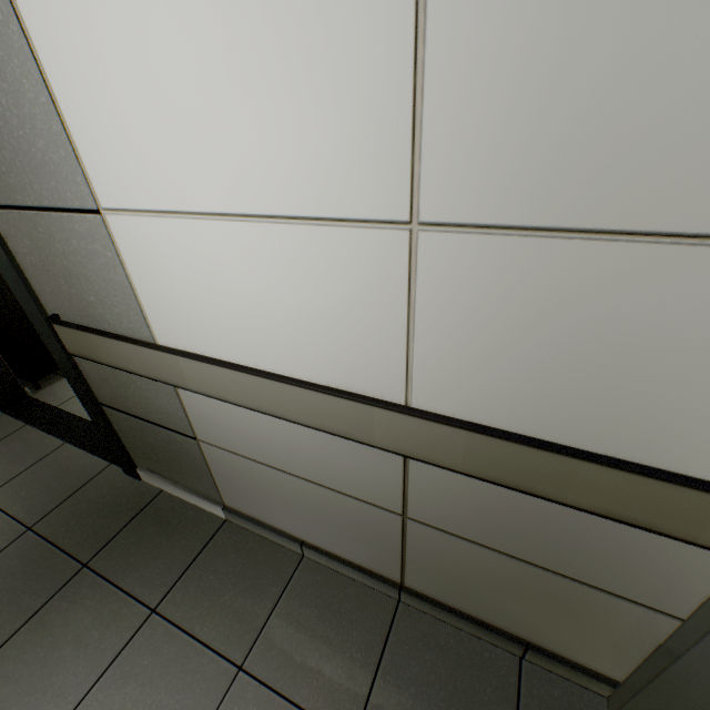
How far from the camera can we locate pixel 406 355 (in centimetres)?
90

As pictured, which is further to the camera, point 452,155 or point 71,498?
point 71,498

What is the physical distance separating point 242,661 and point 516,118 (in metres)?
1.96

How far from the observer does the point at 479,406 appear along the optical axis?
34.8 inches

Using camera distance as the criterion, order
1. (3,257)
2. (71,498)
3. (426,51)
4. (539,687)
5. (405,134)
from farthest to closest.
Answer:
(71,498) > (3,257) > (539,687) > (405,134) > (426,51)

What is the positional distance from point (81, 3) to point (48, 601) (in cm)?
228

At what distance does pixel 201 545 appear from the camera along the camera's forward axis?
1.85 meters

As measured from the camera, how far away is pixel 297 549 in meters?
1.76

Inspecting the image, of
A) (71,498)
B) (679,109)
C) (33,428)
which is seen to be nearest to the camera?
(679,109)

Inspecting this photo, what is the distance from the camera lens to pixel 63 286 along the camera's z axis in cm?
144

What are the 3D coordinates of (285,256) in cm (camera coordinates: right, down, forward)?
(-18, -25, 90)

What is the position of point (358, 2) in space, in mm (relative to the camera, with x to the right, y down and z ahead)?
(6, -571, 575)

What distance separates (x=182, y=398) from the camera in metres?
1.50

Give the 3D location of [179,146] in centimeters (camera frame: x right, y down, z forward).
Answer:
(-43, -50, 86)

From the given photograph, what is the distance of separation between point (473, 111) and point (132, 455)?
2.40 meters

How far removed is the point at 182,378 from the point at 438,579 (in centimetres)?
125

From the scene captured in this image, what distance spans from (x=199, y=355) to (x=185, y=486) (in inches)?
46.2

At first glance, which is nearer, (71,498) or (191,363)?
(191,363)

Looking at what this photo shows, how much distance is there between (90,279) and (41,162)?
0.39 meters

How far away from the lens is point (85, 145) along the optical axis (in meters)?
0.99

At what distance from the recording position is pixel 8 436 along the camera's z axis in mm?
2629

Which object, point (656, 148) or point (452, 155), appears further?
point (452, 155)

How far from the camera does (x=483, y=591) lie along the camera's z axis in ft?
4.27
